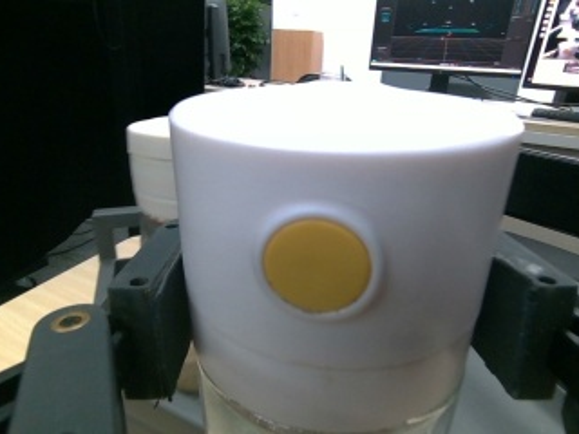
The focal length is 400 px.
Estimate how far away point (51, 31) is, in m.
1.34
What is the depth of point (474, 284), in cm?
6.8
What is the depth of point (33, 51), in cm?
128.3
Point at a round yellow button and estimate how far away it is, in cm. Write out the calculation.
Pixel: (317, 266)
Edges: (263, 265), (370, 265)
Span in pixels = 370 − 263 = 107 px
Real span ≈ 1.6 cm
Depth = focal length × real span ÷ span in pixels = 400 × 1.6 ÷ 107 = 6.0 cm
